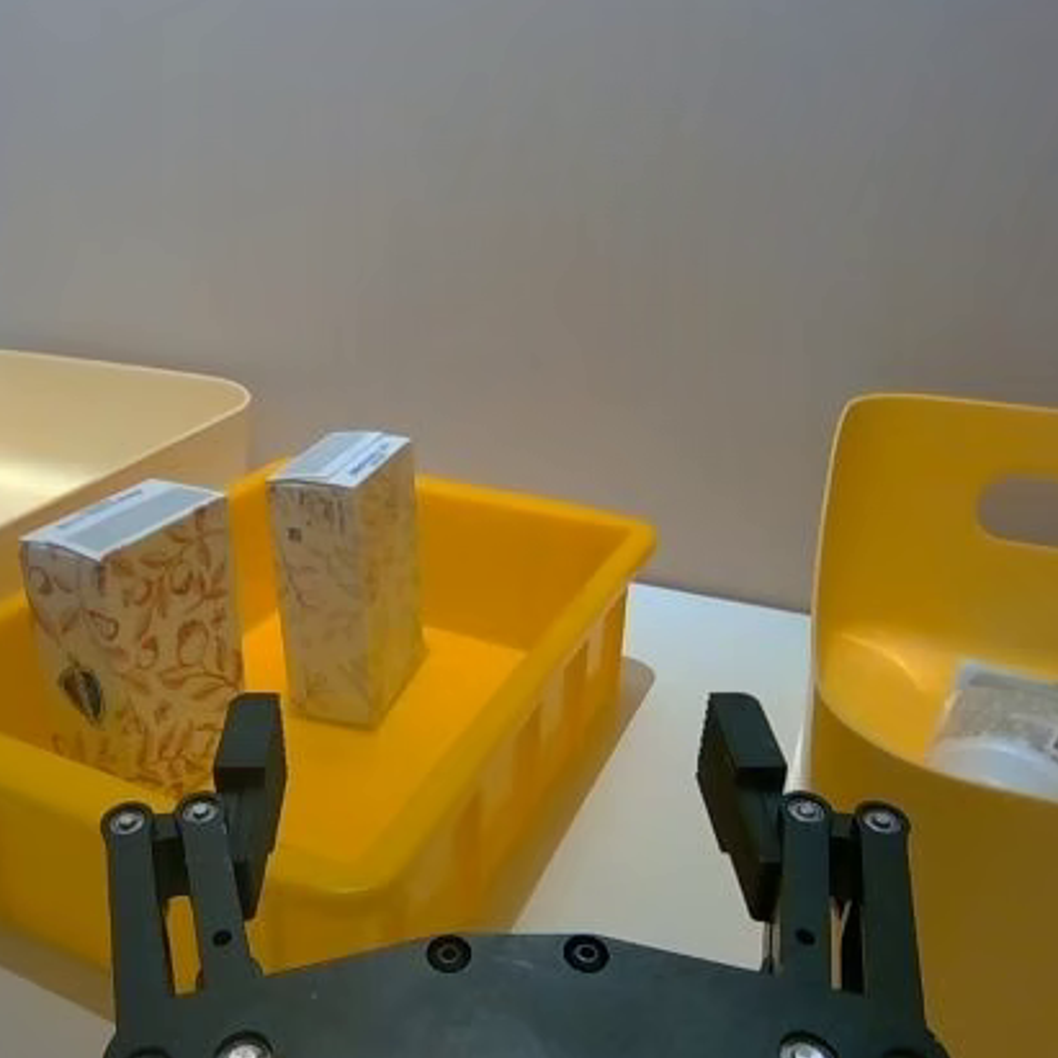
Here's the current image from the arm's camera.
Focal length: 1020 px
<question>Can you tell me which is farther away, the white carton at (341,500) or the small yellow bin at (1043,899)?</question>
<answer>The white carton, by depth.</answer>
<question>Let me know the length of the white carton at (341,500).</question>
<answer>Somewhere around 4.4 in.</answer>
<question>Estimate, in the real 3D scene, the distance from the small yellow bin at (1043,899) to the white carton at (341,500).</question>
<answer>~9.2 in</answer>
